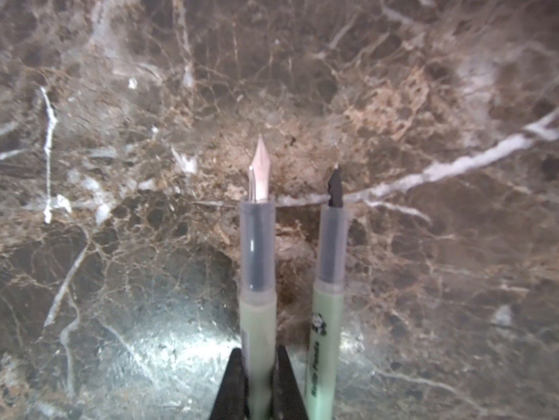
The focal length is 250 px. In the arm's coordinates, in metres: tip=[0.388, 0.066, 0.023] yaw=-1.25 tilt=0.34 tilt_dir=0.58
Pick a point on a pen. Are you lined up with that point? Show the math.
Pen: pixel (327, 304)
Spot straight below the gripper: (267, 342)
Error right in the picture ≈ 0.023 m
Error up in the picture ≈ 0.015 m
Picture right, in the arm's axes = (cos(yaw), sin(yaw)) = (cos(-1.25), sin(-1.25)) = (0.315, -0.949)
Picture up, in the arm's axes = (-sin(yaw), cos(yaw)) = (0.949, 0.315)
Move = error right × picture right + error up × picture up = 0.023 × (0.315, -0.949) + 0.015 × (0.949, 0.315) = (0.021, -0.017) m
New position = tip + move = (0.388, 0.066) + (0.021, -0.017) = (0.409, 0.049) m
Length of the move = √(0.021² + (-0.017)²) = 0.027 m
Lined up (within 0.02 m)? 0.027 ≥ 0.02, so no
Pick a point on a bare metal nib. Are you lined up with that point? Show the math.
Bare metal nib: pixel (261, 155)
Spot straight below the gripper: (267, 342)
Error right in the picture ≈ -0.004 m
Error up in the picture ≈ 0.067 m
Picture right, in the arm's axes = (cos(yaw), sin(yaw)) = (cos(-1.25), sin(-1.25)) = (0.315, -0.949)
Picture up, in the arm's axes = (-sin(yaw), cos(yaw)) = (0.949, 0.315)
Move = error right × picture right + error up × picture up = -0.004 × (0.315, -0.949) + 0.067 × (0.949, 0.315) = (0.062, 0.025) m
New position = tip + move = (0.388, 0.066) + (0.062, 0.025) = (0.450, 0.091) m
Length of the move = √(0.062² + 0.025²) = 0.067 m
Lined up (within 0.02 m)? 0.067 ≥ 0.02, so no
